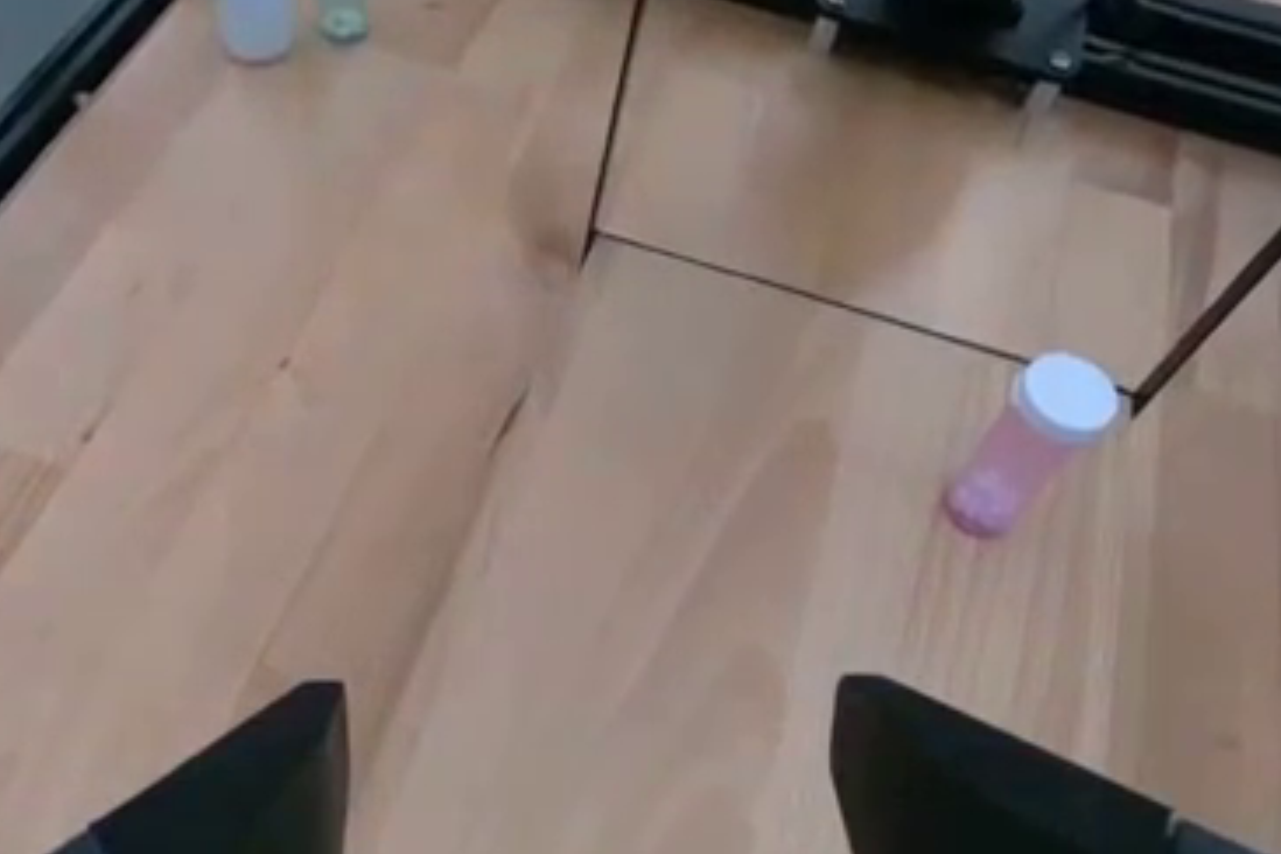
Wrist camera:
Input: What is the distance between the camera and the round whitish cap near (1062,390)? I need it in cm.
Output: approx. 31.2 cm
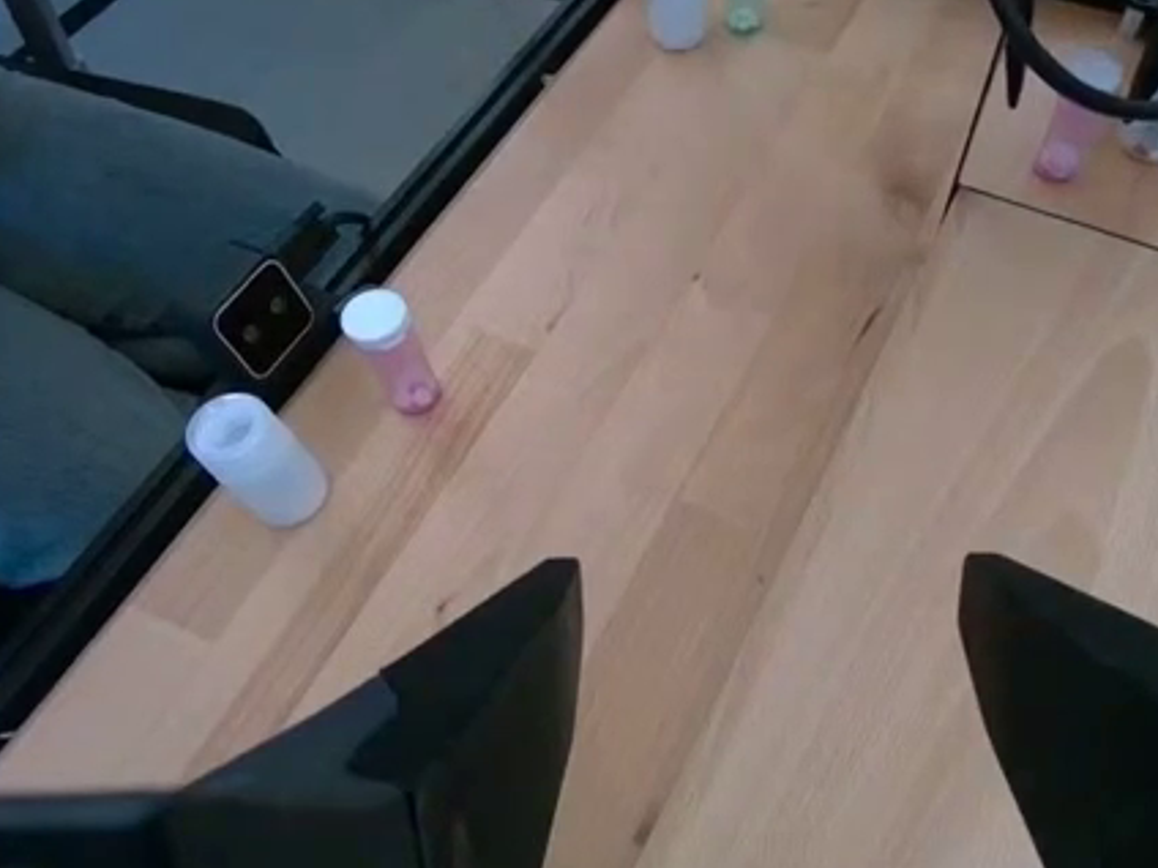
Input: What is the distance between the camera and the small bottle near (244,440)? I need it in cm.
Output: approx. 33.3 cm
